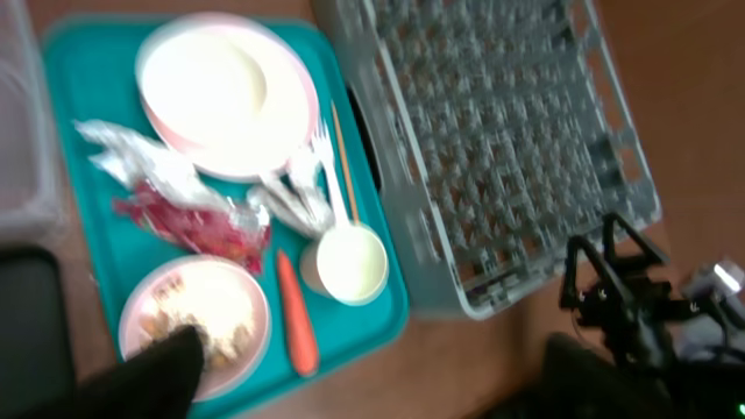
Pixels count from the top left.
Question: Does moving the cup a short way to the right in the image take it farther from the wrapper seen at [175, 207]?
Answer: Yes

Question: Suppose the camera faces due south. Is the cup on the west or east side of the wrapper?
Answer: West

